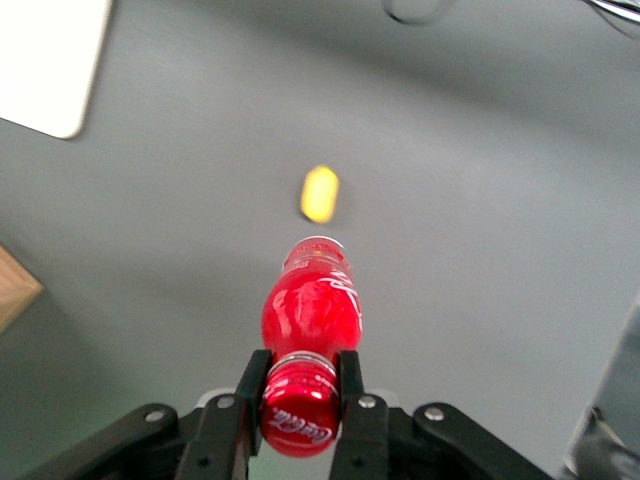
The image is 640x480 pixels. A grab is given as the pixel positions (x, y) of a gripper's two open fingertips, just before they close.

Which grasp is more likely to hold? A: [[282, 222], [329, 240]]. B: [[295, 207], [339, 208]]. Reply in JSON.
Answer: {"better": "B", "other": "misses"}

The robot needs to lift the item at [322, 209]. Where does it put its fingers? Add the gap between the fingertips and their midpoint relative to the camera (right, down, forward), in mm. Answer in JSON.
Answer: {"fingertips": [[300, 190], [340, 198]], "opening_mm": 66, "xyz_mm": [-7, -75, 634]}

